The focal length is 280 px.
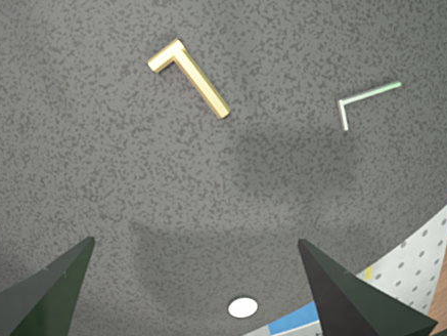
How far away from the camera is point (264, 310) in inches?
7.38

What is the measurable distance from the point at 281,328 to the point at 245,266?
0.267ft

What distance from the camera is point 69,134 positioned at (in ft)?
0.434

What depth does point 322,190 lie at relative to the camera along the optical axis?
0.156 meters

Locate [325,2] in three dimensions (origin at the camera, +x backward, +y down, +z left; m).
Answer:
(-0.120, -0.082, -0.054)

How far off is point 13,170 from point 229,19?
14.8cm

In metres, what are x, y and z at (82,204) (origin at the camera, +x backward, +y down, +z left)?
(-0.147, 0.021, 0.080)

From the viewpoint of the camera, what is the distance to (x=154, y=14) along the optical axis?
0.382 feet

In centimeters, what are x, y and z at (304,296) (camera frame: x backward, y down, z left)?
(-18.7, 9.3, -6.0)

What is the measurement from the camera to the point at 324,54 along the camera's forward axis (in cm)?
13.0

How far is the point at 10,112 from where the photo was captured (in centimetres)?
12.4

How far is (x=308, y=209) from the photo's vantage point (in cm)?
16.0

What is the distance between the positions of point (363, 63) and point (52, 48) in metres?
0.163

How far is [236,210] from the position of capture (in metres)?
0.156

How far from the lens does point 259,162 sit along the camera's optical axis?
14.7 cm
